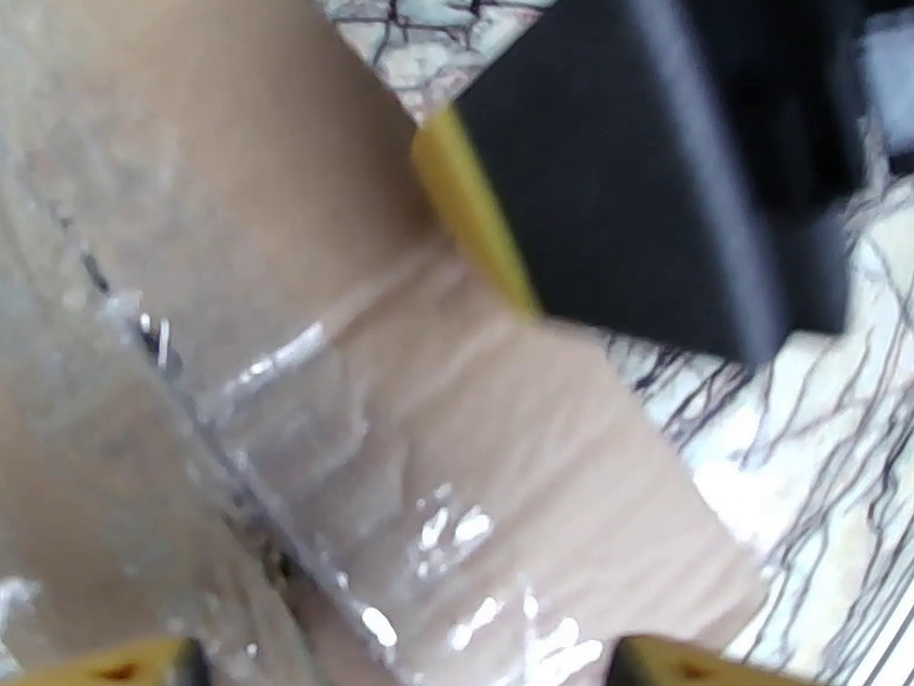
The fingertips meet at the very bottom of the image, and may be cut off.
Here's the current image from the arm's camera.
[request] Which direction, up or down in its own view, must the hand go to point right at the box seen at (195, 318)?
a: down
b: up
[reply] b: up
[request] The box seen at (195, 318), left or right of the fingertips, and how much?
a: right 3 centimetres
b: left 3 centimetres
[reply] b: left 3 centimetres
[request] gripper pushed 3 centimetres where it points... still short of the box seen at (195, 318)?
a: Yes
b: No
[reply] a: Yes
